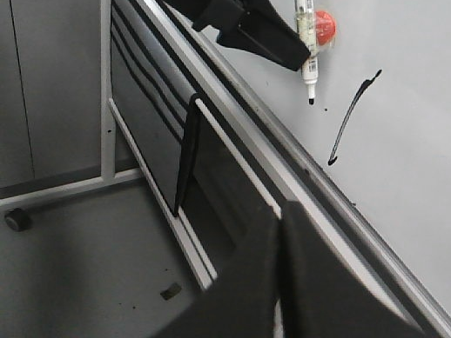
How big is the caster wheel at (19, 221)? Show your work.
True size ≈ 6.4 cm
Opposite edges: (10, 212), (27, 229)
Size in pixels = sqrt((27 - 10)^2 + (229 - 212)^2) = 24 px
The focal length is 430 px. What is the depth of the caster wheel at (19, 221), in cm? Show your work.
Distance from the camera = focal length * true size / size in pixels = 430 * 6.4 / 24 = 114.7 cm
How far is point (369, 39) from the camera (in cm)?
33.9
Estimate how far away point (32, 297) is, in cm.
101.8
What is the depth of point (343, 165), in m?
0.39
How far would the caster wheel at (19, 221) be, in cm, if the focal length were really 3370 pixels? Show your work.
Distance from the camera = focal length * true size / size in pixels = 3370 * 6.4 / 24 = 898.7 cm
